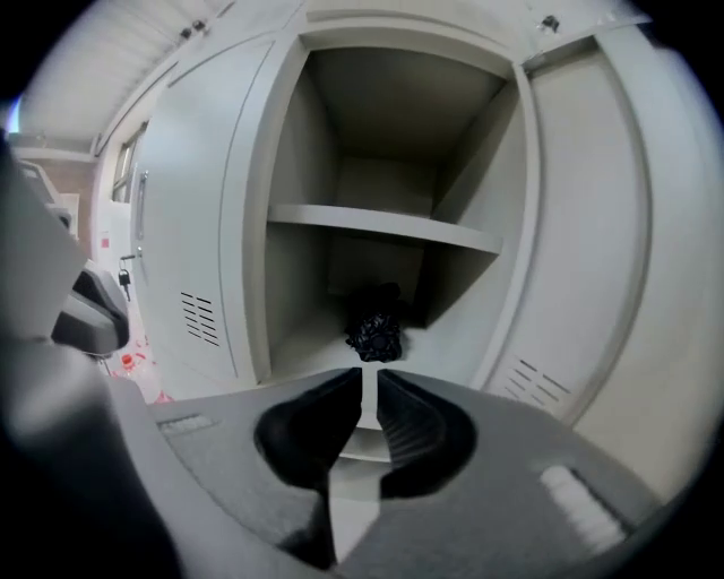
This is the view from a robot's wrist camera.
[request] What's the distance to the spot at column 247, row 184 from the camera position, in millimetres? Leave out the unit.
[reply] 121
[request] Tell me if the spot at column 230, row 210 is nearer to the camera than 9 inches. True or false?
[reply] True
